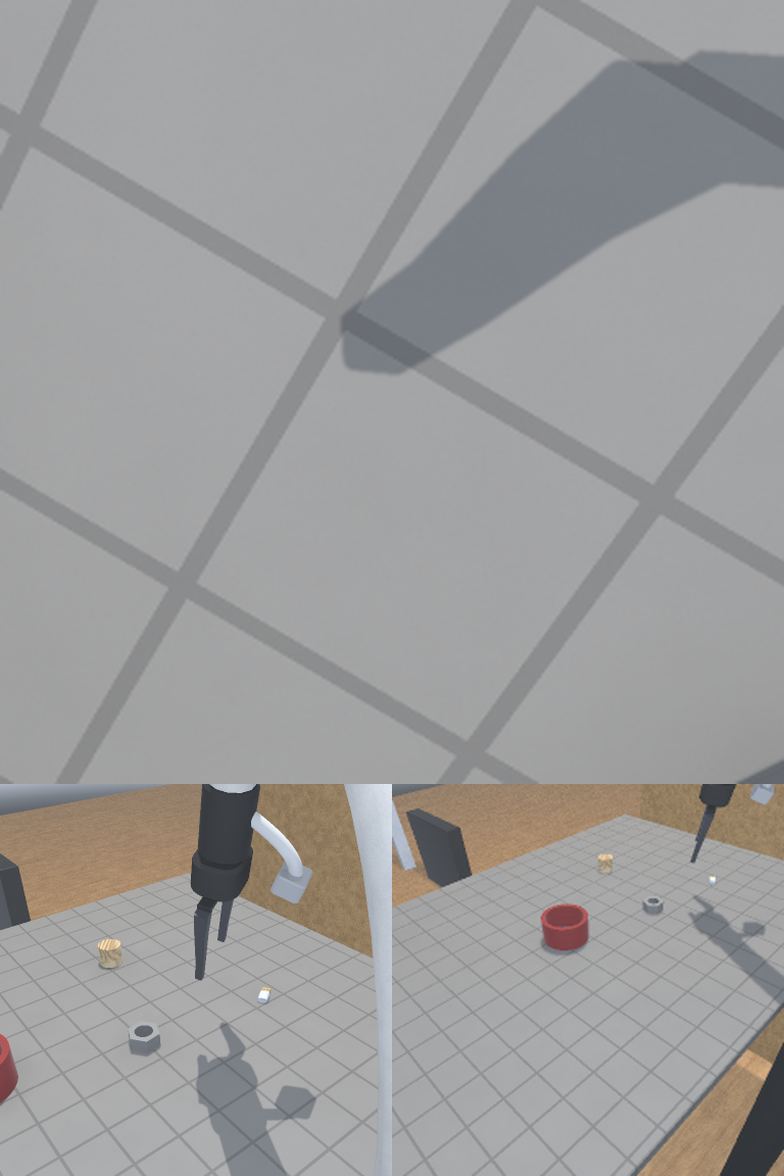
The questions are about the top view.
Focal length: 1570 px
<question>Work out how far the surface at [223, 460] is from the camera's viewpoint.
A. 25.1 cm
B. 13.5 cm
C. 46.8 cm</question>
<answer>A</answer>
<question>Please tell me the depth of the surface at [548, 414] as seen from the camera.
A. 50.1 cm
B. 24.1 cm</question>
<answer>B</answer>
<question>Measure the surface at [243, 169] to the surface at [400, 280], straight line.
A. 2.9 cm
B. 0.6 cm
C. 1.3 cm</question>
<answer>A</answer>
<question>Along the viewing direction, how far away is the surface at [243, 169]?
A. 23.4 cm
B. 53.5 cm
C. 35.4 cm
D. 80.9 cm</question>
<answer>A</answer>
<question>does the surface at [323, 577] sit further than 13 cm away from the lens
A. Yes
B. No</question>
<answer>A</answer>
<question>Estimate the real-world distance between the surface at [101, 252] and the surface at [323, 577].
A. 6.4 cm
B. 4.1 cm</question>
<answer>A</answer>
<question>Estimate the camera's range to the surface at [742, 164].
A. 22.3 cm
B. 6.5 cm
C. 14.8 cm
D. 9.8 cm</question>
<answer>A</answer>
